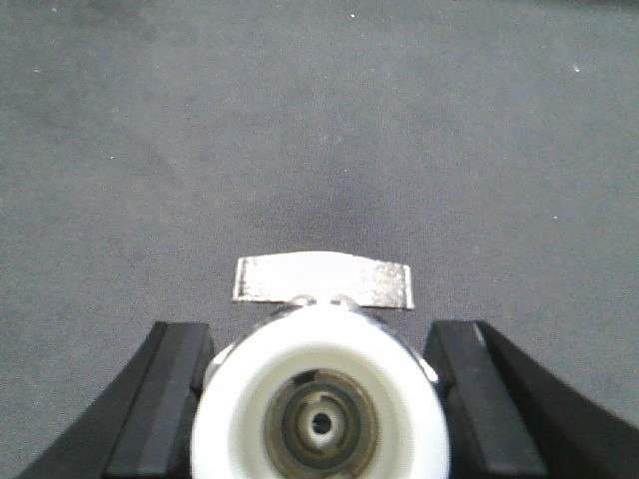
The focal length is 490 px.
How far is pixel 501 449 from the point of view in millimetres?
78

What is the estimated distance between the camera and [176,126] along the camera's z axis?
600 millimetres

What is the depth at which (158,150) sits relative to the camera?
579 millimetres

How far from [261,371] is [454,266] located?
0.449 meters

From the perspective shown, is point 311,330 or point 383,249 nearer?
point 311,330

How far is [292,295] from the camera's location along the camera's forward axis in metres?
0.121

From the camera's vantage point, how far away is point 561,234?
1.772 feet

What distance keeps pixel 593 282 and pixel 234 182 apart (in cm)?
39.3

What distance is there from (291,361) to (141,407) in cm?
2.7

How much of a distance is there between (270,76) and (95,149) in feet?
0.774

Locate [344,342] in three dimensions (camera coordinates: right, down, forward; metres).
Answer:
(0.005, 0.023, 0.094)

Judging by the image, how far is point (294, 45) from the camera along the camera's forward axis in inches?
27.23

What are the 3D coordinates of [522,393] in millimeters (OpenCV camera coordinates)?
(35, 30, 86)

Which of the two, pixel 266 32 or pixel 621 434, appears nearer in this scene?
pixel 621 434

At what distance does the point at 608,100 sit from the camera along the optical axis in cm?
65.9

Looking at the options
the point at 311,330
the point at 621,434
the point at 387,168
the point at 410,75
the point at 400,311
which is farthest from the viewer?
the point at 410,75

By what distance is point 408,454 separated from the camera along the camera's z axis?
3.35 inches

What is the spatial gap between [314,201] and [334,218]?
32mm

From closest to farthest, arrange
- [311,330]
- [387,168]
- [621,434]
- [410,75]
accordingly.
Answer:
[621,434]
[311,330]
[387,168]
[410,75]

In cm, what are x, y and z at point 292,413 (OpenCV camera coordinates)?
(-0.5, 3.6, 9.5)

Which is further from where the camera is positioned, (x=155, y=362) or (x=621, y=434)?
(x=155, y=362)

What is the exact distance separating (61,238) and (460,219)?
420mm

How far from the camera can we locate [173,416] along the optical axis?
0.084m
